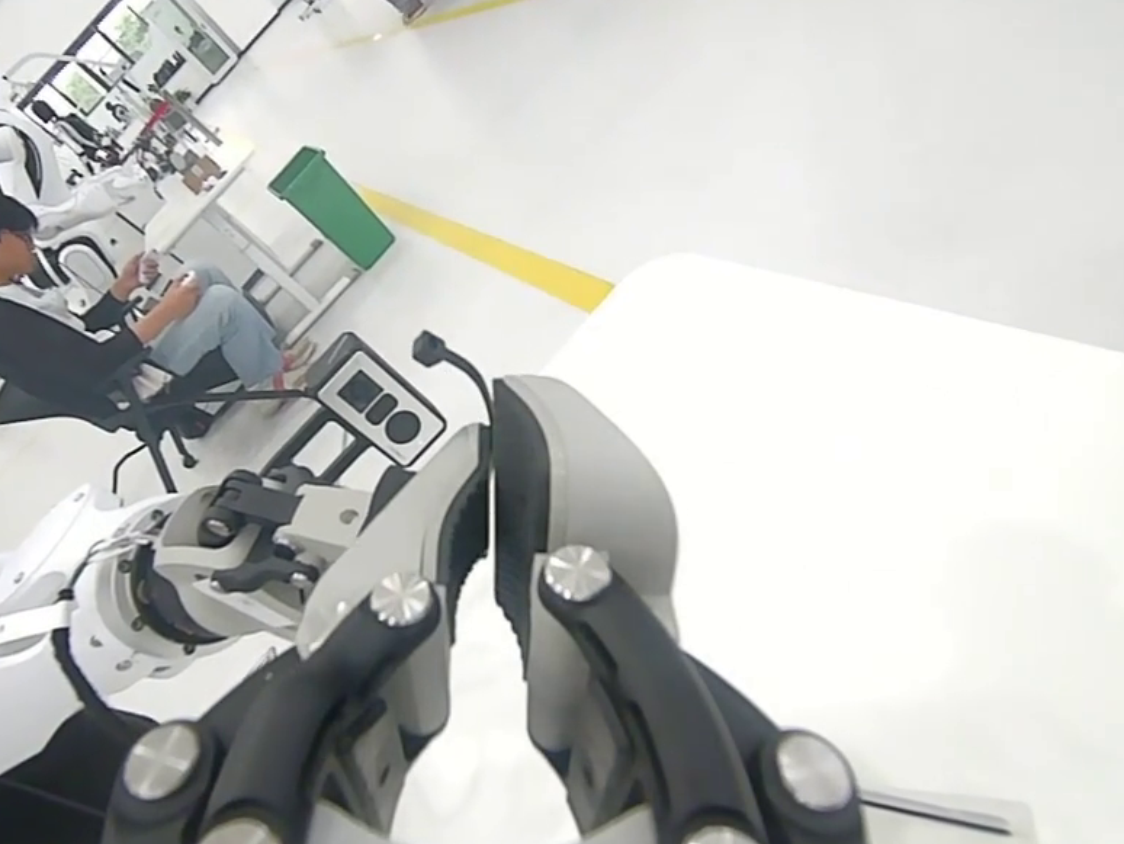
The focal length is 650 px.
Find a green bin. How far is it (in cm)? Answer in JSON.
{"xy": [305, 182], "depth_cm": 253.5}
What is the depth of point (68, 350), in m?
1.910
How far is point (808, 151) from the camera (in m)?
1.517
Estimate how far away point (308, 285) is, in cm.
295.5
